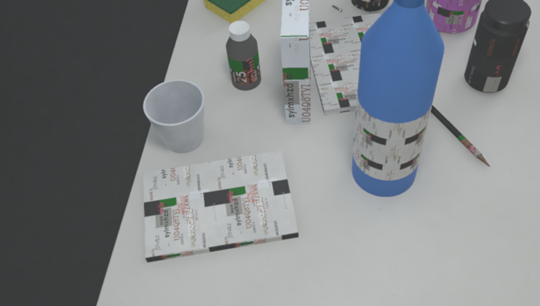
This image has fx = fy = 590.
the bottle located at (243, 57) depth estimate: 871 mm.
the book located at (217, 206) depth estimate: 790 mm.
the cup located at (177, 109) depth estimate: 875 mm.
